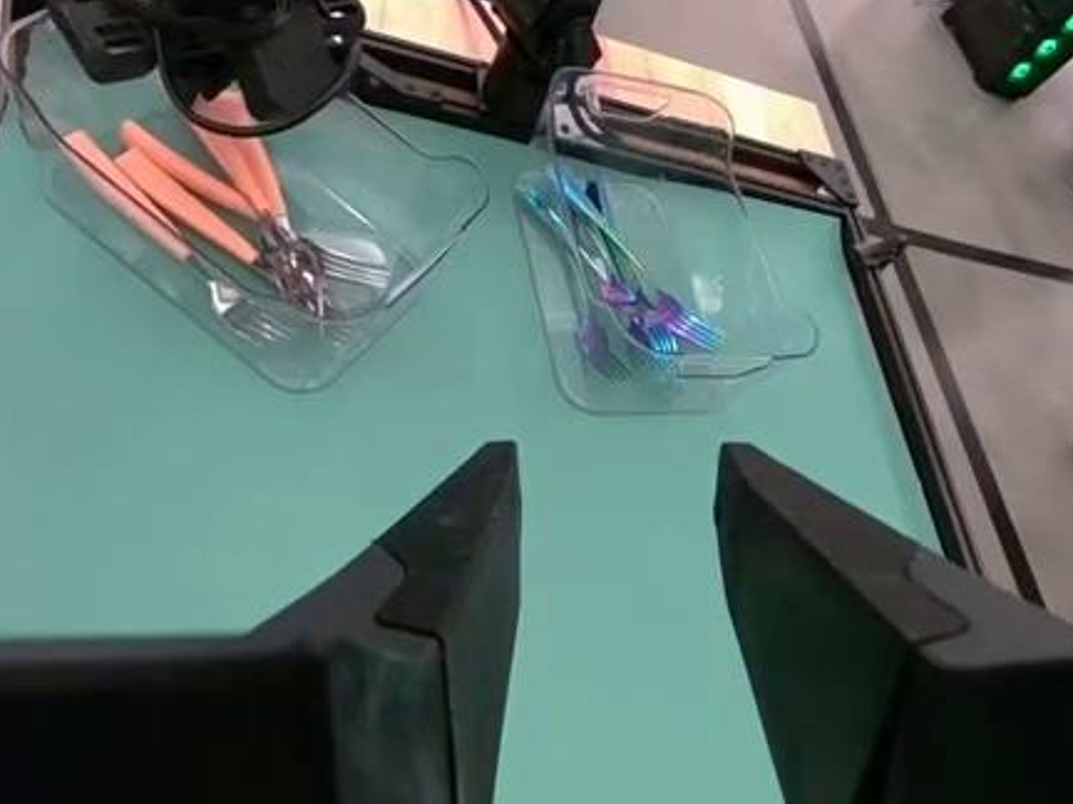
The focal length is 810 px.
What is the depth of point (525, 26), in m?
0.604
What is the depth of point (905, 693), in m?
0.062
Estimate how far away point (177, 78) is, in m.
0.467
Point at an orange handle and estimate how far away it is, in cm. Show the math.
Position in the image: (170, 197)
Edge pixels: (119, 154), (249, 262)
Size in the image = √((249 − 119)² + (262 − 154)²) = 169 px
True size ≈ 11.5 cm
Depth = focal length × true size ÷ size in the image = 810 × 11.5 ÷ 169 = 55.1 cm
